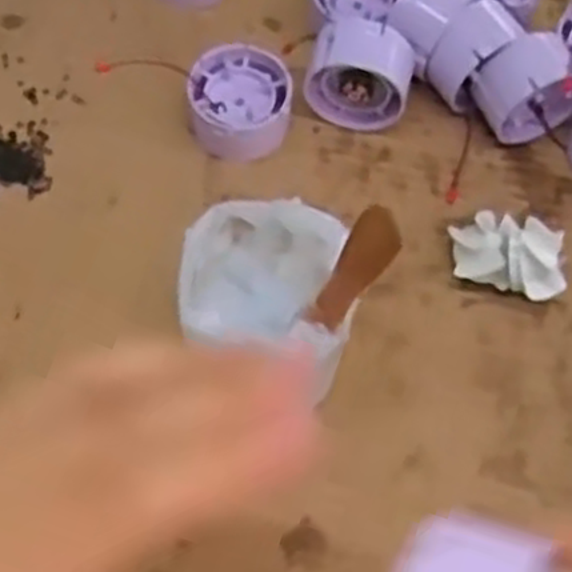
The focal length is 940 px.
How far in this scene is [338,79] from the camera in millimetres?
425

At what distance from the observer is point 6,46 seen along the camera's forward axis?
0.455 m

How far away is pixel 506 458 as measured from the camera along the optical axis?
381 millimetres

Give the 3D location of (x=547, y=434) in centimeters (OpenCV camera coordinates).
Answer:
(10.7, 6.1, 38.5)

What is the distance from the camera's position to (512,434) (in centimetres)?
38.5

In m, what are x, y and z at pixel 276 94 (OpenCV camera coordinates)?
(-0.004, -0.087, 0.428)

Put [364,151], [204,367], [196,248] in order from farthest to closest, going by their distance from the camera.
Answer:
[364,151] → [196,248] → [204,367]

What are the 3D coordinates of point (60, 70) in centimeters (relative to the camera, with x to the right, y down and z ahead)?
(-10.7, -10.3, 44.9)

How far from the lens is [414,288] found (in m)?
0.409

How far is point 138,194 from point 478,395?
0.174 m

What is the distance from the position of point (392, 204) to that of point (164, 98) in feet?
0.391

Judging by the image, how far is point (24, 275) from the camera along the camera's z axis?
40.5 cm

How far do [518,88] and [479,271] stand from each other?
0.082 m

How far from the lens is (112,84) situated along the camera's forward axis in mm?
448

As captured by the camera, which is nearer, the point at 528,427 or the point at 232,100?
the point at 528,427

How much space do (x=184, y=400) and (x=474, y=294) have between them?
0.738 feet

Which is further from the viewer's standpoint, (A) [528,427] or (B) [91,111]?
(B) [91,111]

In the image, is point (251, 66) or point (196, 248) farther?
point (251, 66)

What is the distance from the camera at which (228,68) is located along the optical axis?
0.431 metres

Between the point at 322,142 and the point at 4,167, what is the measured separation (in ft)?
0.476

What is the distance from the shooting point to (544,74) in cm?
40.9

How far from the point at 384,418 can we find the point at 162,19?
22.6 centimetres

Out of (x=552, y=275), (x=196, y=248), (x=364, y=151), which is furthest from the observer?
(x=364, y=151)
